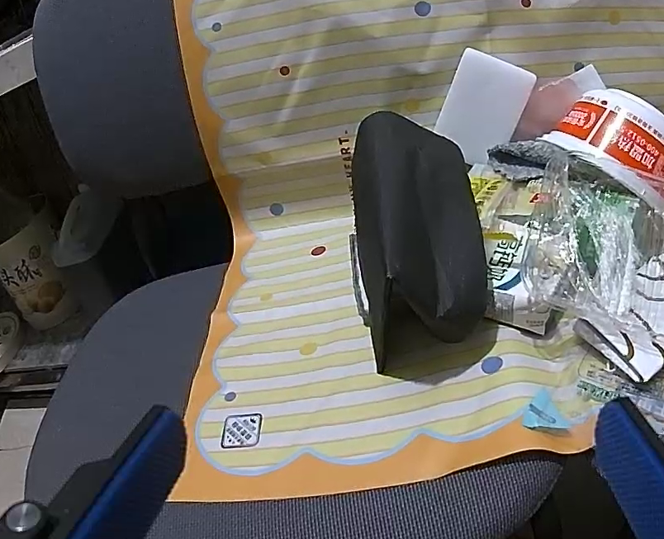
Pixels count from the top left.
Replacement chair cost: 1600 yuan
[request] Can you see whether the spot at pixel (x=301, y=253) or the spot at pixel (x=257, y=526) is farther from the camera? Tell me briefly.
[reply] The spot at pixel (x=301, y=253) is deeper.
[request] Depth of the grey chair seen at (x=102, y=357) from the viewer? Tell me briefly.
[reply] It's about 45.2 centimeters away.
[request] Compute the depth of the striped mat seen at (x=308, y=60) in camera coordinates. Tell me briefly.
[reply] Around 45.8 centimeters.
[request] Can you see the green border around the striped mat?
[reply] The mat's border is orange, not green.
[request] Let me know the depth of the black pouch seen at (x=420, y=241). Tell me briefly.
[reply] About 31.4 centimeters.
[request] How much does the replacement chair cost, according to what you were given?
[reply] The replacement chair costs 1600 yuan.
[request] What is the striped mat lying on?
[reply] The striped mat is lying on a dark grey chair.
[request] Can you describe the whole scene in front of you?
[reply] I see a dark grey chair draped with a yellow and white striped mat that has an orange border. A black folded item stands on the mat, with a pile of used packaging, clear plastic and a red and white container to its right. Some containers sit in the dim area to the left of the chair.
